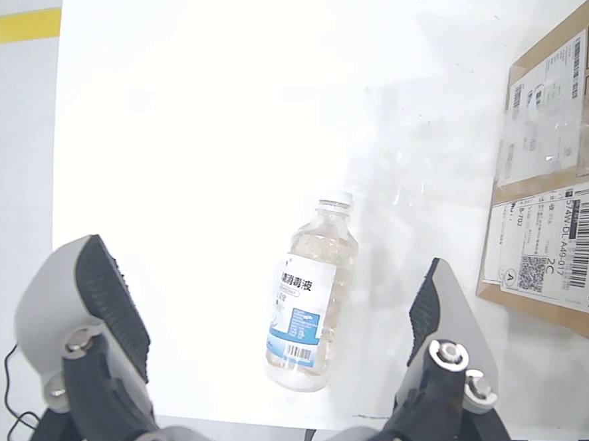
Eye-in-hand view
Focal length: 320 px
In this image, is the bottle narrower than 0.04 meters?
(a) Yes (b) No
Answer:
b
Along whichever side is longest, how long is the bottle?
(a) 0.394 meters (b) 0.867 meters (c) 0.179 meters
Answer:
c
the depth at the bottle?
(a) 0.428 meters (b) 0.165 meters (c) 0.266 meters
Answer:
c
